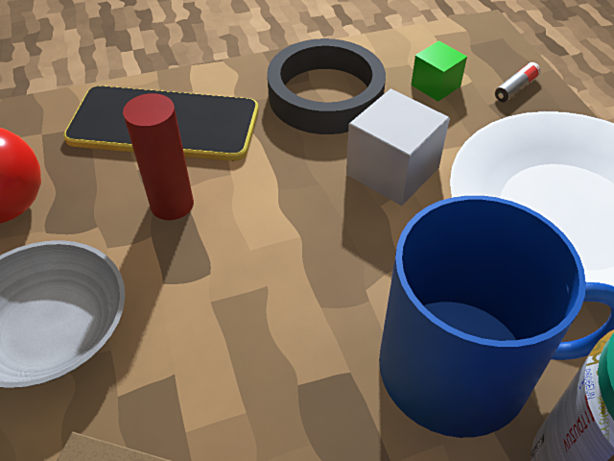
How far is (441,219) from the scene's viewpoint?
341mm

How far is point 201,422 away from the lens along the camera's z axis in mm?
362

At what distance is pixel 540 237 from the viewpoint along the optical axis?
33.1 cm

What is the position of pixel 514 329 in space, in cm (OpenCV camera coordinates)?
(12.7, 6.1, 38.8)

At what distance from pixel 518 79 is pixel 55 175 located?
38.1 cm

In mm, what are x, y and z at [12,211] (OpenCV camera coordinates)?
(-196, -12, 435)

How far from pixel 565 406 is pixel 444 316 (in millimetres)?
115

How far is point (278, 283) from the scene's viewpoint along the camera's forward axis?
0.423 meters

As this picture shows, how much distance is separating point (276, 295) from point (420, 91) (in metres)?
0.240

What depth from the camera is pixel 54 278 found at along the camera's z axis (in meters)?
0.418

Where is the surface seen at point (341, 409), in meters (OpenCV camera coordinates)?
(0.020, 0.102, 0.366)

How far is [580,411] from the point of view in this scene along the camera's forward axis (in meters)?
0.274

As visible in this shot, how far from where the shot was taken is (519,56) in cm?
58.4

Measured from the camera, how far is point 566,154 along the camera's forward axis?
1.604 feet

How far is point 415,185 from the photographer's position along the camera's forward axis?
1.533 feet

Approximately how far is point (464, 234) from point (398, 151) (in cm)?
9.7
